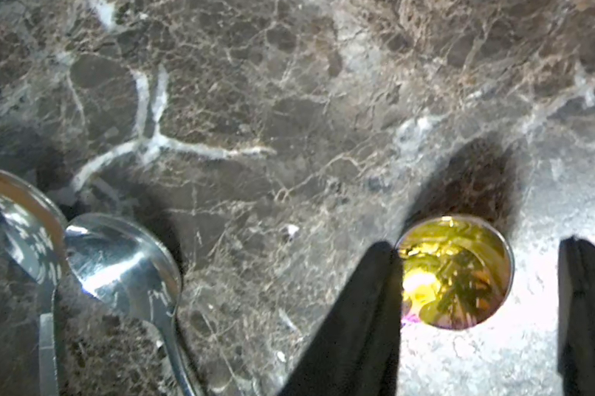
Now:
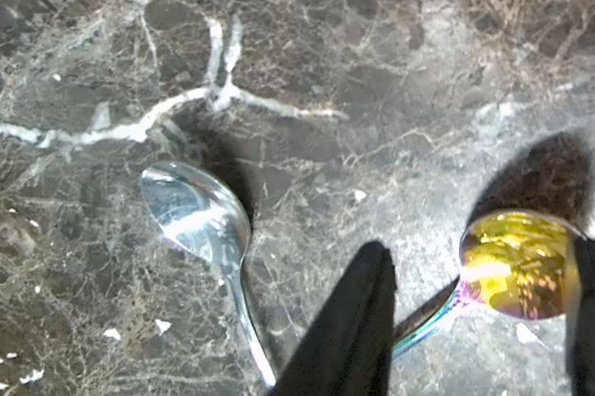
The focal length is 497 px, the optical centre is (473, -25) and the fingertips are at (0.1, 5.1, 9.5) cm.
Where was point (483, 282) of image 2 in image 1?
[413, 295]
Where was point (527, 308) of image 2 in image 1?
[460, 316]
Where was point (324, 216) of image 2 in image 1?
[259, 256]
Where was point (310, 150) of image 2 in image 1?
[241, 190]
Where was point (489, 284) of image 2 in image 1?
[418, 296]
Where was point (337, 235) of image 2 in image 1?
[274, 274]
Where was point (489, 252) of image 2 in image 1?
[417, 265]
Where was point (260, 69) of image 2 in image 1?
[188, 115]
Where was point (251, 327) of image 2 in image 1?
[191, 388]
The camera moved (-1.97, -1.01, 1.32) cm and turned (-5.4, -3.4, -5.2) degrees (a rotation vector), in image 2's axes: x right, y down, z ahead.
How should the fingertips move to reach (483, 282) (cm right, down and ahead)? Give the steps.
Same point in image 1: (413, 295)
Lens distortion: small
Without the rotation = (413, 295) rotated by (5.4, 3.4, 5.2) degrees = (420, 226)
Disparity in x = 420 - 483 = -63 px
Pixels from centre = 420 - 473 = -53 px
Depth = (focal length * move right - pixels from centre * move ahead) / disparity = (497 * (-1.97) - (-53) * 1.32) / (-63) = (-979.09 - (-69.96)) / (-63) = -909.13 / (-63) = 14.4 cm
Right of the camera: about 0.3 cm
Down from the camera: about 8.3 cm
Offset = (right, down, depth) - fingertips = (0.3, 8.3, 14.4) - (0.1, 5.1, 9.5) = (0.2, 3.2, 4.9) cm
Between the fingers? no
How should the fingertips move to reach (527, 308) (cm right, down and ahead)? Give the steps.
Same point in image 1: (460, 316)
Lens distortion: small
Without the rotation = (460, 316) rotated by (5.4, 3.4, 5.2) degrees = (462, 250)
Disparity in x = 462 - 527 = -65 px
Pixels from centre = 462 - 473 = -11 px
Depth = (focal length * move right - pixels from centre * move ahead) / disparity = (497 * (-1.97) - (-11) * 1.32) / (-65) = (-979.09 - (-14.52)) / (-65) = -964.57 / (-65) = 14.8 cm
Right of the camera: about 1.6 cm
Down from the camera: about 9.3 cm
Offset = (right, down, depth) - fingertips = (1.6, 9.3, 14.8) - (0.1, 5.1, 9.5) = (1.5, 4.2, 5.3) cm
Between the fingers? no
